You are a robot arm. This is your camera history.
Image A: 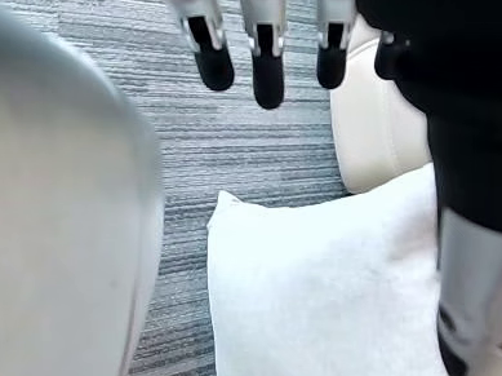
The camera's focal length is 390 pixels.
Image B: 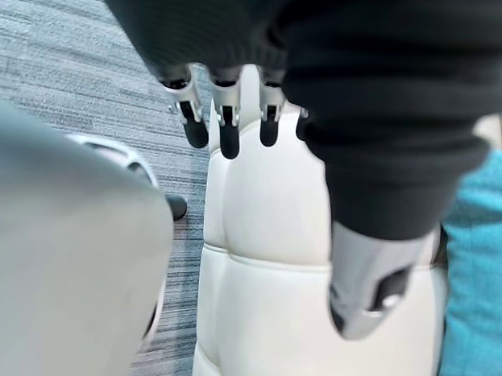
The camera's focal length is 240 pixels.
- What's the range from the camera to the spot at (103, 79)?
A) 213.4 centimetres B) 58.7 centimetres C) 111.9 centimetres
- B
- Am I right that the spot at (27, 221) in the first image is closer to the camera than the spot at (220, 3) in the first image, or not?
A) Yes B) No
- A
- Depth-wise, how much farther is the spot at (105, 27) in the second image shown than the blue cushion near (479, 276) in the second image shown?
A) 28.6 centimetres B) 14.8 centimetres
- A
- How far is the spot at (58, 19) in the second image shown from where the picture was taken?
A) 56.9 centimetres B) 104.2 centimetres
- A
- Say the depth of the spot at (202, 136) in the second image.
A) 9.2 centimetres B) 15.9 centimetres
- B
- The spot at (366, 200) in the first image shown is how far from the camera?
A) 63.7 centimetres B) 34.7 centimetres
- B
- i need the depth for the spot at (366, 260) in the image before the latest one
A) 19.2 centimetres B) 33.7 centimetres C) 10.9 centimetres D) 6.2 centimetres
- B
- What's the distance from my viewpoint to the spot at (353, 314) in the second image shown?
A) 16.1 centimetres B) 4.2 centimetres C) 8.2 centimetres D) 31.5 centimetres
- C
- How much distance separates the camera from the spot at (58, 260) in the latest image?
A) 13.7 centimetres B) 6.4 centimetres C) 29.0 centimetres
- A
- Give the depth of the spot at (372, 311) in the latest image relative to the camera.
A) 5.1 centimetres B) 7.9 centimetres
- B
